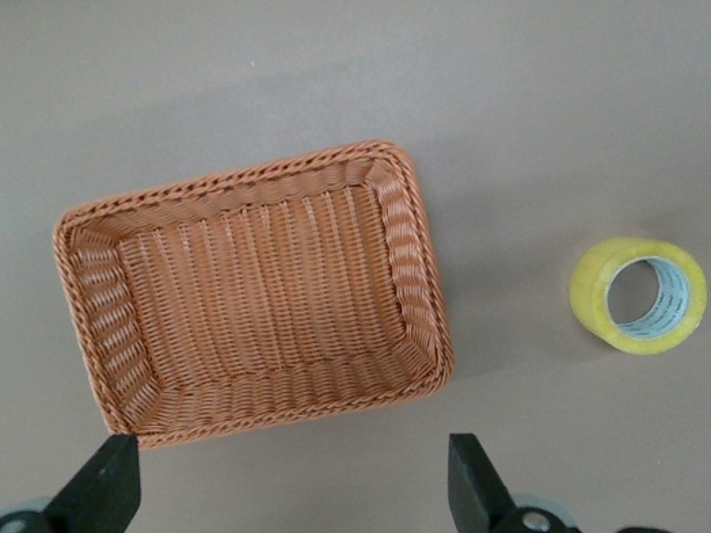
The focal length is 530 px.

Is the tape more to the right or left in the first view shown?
right
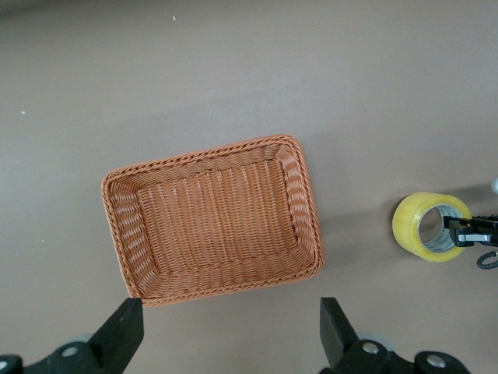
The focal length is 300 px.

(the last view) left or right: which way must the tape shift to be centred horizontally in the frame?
left
